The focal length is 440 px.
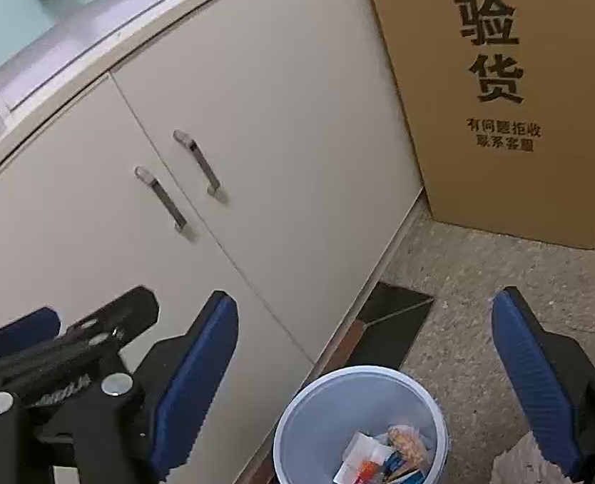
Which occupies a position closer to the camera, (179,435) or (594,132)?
(179,435)

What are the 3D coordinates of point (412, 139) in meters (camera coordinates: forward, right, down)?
(0.942, 0.256, -0.228)

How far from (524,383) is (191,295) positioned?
56.3 centimetres

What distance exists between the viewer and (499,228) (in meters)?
0.982

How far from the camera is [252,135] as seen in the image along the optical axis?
0.630 metres

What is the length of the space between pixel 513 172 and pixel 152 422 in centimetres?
91.0

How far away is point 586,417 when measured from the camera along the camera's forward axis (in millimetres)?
65

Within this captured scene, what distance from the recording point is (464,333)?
877 millimetres

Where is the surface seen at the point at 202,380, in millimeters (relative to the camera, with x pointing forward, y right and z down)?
(96, -22, 32)

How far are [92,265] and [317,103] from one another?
1.467 feet

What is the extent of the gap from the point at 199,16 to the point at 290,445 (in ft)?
2.022

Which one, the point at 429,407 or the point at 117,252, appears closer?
the point at 117,252

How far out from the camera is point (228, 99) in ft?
1.899

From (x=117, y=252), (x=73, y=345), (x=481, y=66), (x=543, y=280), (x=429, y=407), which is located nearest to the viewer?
(x=73, y=345)

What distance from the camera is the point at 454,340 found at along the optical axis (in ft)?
2.869

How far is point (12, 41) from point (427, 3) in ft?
2.151

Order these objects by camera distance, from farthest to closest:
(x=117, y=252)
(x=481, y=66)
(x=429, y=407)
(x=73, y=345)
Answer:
(x=481, y=66), (x=429, y=407), (x=117, y=252), (x=73, y=345)

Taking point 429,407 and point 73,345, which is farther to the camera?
point 429,407

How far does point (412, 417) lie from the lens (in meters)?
0.691

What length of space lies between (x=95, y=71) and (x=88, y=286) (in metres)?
0.245

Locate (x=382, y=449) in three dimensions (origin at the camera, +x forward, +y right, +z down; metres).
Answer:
(0.722, 0.137, 0.378)

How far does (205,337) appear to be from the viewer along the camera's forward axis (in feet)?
0.334

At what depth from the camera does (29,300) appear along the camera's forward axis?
427 mm
